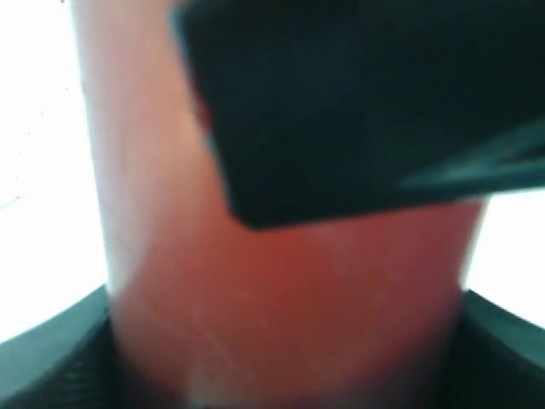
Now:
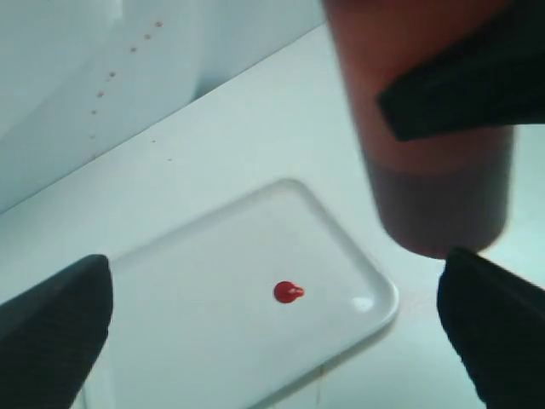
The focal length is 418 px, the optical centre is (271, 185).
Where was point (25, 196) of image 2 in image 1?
out of view
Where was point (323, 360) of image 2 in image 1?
out of view
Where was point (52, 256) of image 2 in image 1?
out of view
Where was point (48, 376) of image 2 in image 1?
on the gripper
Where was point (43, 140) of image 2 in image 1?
out of view
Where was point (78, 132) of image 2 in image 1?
out of view
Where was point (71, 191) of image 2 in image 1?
out of view
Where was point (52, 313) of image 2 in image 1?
on the gripper
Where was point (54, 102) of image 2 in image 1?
out of view
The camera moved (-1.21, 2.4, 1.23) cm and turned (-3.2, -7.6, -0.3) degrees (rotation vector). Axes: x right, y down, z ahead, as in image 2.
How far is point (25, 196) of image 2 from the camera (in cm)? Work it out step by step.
In image 1: out of view, so can't triangulate
Depth by eye ~ 52.3 cm
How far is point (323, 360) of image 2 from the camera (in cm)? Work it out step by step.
In image 1: out of view, so can't triangulate
Depth by eye ~ 32.1 cm
